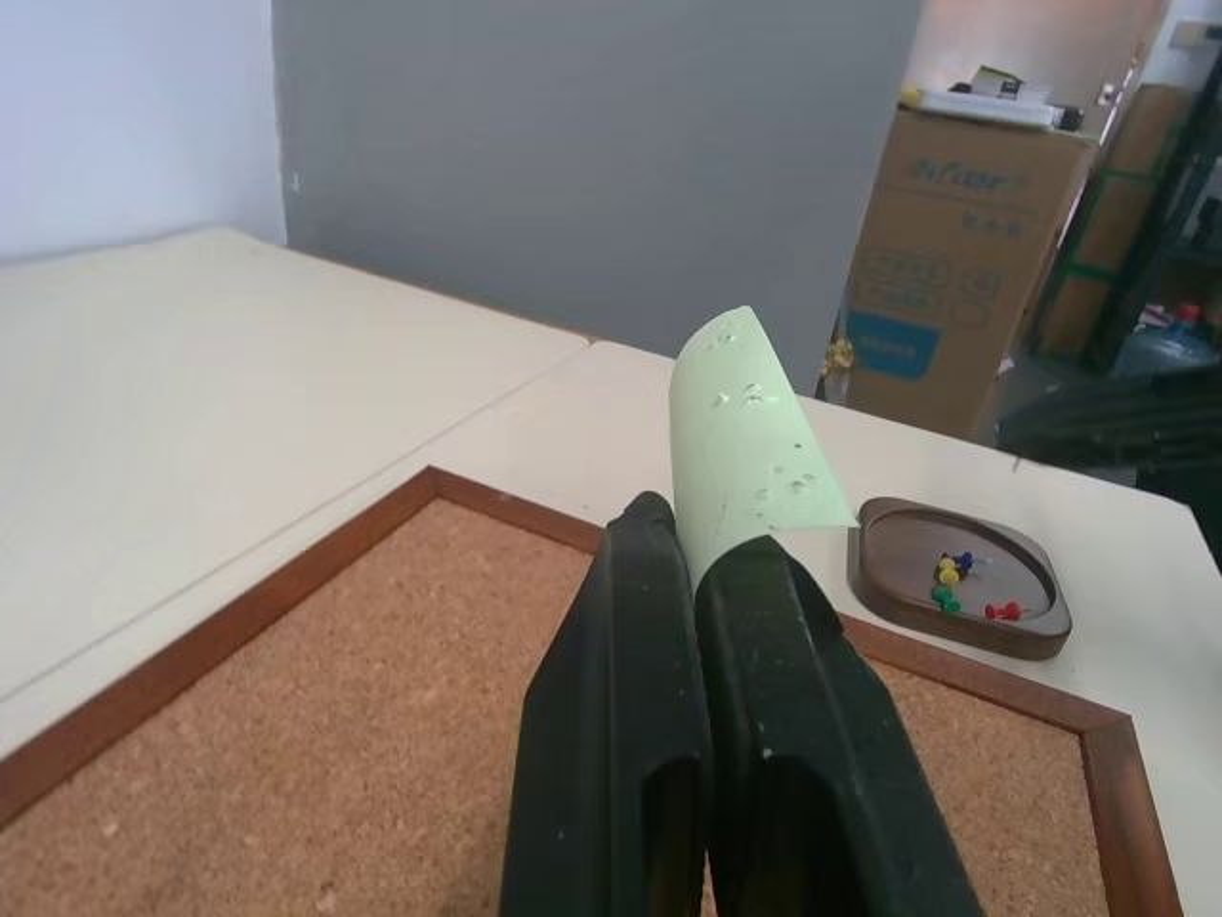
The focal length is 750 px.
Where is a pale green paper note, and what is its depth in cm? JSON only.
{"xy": [753, 476], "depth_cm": 8.4}
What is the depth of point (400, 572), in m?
0.280
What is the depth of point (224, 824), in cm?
18.4
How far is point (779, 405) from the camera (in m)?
0.095
